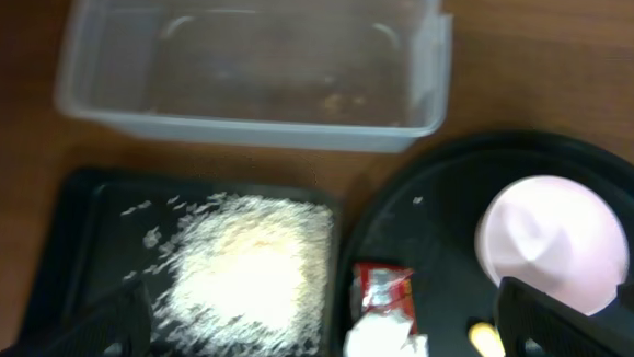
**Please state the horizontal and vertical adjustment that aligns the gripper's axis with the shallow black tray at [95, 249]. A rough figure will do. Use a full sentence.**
The gripper should go 24 centimeters to the left and 16 centimeters down.

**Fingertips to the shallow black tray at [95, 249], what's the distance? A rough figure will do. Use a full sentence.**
Measured from the fingertips, the shallow black tray at [95, 249] is 36 centimeters away.

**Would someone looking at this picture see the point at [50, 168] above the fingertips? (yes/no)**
Yes.

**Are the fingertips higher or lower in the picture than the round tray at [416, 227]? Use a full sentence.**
In the picture, the fingertips appear lower than the round tray at [416, 227].

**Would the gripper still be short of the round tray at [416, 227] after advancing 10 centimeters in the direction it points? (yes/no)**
yes

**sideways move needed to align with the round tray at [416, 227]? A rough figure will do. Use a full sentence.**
Lining my fingers up with the round tray at [416, 227] takes a sideways move of 9 centimeters to the right.

